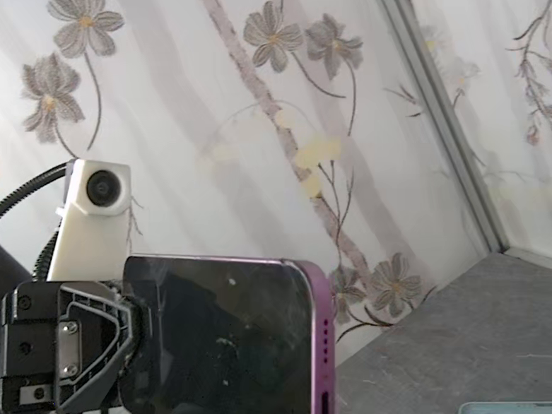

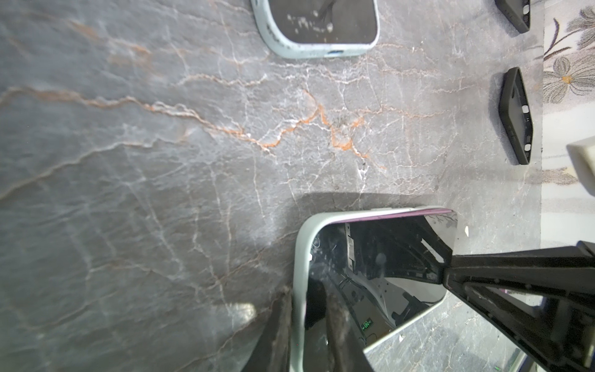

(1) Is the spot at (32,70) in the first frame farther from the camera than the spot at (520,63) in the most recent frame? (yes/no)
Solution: yes
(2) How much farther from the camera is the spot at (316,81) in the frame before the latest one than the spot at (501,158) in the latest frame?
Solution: 533 mm
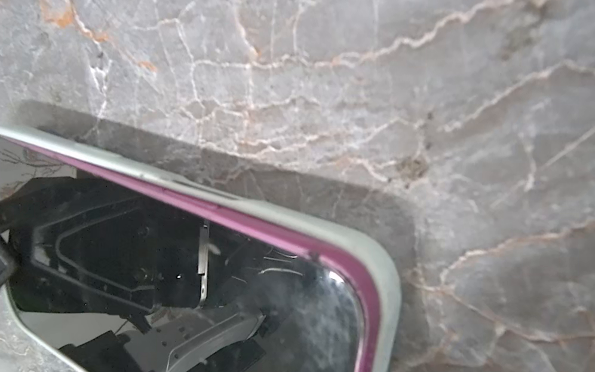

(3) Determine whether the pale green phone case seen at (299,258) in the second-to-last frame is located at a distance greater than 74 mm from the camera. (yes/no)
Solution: yes
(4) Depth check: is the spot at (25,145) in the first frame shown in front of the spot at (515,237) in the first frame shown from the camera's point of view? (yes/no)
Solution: yes
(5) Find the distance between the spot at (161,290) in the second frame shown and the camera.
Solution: 71 mm
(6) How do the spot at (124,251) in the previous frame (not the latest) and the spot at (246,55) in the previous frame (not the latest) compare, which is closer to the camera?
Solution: the spot at (124,251) in the previous frame (not the latest)
